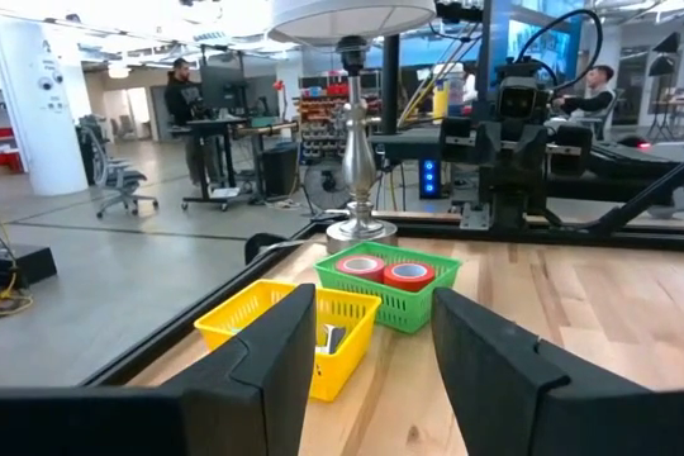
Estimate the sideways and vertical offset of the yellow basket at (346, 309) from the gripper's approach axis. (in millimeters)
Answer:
Aligning the claw with the yellow basket at (346, 309) in the gripper's own frame takes 1 mm left and 174 mm down.
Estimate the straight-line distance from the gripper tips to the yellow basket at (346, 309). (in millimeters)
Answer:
Around 342 mm, I'd say.
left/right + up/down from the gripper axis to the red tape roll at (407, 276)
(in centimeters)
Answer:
The in-plane displacement from the gripper axis to the red tape roll at (407, 276) amounts to 7.3 cm right and 16.1 cm down.
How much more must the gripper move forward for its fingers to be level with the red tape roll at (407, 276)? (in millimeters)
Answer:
The red tape roll at (407, 276) is 349 mm ahead.
